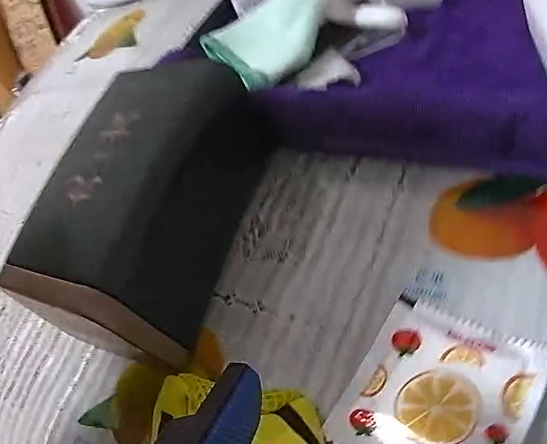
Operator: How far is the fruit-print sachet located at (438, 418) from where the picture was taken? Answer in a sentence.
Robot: The camera sees the fruit-print sachet located at (438, 418) at a depth of 15 centimetres.
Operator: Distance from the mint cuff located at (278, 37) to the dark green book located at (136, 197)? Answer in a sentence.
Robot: The segment joining the dark green book located at (136, 197) and the mint cuff located at (278, 37) has a length of 13 centimetres.
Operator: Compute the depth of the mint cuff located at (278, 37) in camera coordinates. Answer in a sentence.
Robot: The estimated depth of the mint cuff located at (278, 37) from the camera is 25 centimetres.
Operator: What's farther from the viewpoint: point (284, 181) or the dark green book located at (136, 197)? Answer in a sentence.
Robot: From the camera's viewpoint, the farther of point (284, 181) and the dark green book located at (136, 197) is point (284, 181).
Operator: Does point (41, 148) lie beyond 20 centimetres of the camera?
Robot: Yes.
